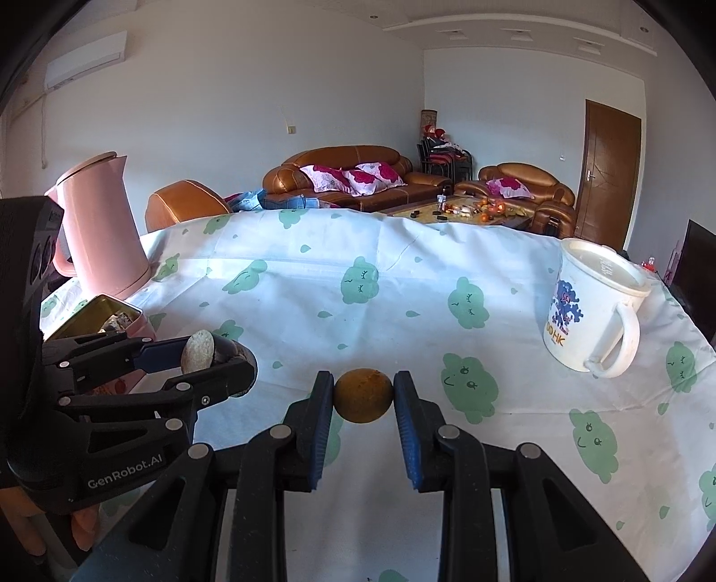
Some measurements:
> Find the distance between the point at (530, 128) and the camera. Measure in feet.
Around 8.7 feet
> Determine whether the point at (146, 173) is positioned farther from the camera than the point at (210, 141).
No
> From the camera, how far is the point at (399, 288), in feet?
Around 1.0 feet
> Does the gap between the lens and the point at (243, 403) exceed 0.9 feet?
No
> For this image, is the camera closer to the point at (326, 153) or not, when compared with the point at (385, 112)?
Yes
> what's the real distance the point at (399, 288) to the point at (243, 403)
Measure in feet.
Around 0.6 feet
